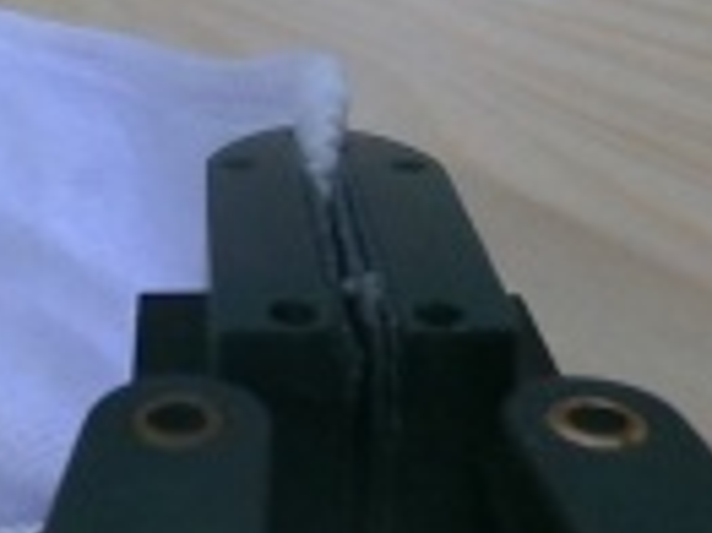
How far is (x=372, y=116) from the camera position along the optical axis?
215mm

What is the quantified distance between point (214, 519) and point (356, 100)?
0.161 m

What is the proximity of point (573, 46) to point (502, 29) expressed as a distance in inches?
0.53

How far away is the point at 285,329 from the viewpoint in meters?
0.081

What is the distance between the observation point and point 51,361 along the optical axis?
0.171m

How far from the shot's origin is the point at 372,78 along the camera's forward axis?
220mm

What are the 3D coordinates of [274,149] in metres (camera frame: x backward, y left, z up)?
(-0.118, 0.009, 0.012)

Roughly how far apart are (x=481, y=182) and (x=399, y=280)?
4.63 inches

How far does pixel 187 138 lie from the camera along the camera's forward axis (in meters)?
0.197

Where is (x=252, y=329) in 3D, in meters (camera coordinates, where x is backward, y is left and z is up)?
(-0.080, 0.007, -0.004)

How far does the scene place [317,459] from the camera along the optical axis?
82 mm

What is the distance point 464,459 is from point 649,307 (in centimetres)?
10.8

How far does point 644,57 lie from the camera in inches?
8.43

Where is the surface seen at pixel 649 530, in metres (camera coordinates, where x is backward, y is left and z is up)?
(-0.065, -0.015, -0.013)

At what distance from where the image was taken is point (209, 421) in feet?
0.235

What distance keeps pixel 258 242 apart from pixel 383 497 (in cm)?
2.2

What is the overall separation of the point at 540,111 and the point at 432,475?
0.137 metres

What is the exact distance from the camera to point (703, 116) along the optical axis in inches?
8.07
